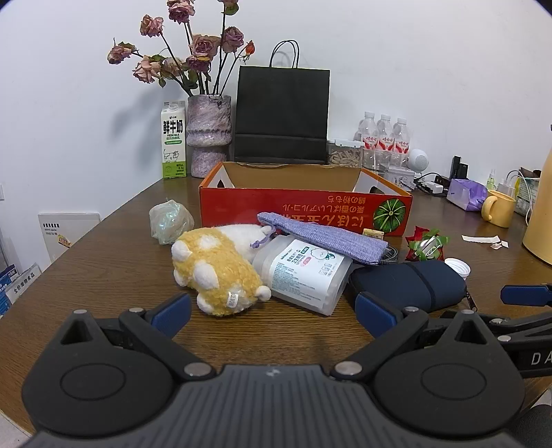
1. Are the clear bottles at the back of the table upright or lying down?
Standing upright
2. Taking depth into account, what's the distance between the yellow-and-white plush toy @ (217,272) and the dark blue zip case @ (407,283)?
17.8 cm
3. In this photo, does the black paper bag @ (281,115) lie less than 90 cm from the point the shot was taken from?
yes
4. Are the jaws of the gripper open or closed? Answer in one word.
Open
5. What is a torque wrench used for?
It is used to tighten a bolt or nut to a set amount of turning force.
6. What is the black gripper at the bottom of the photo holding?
Nothing
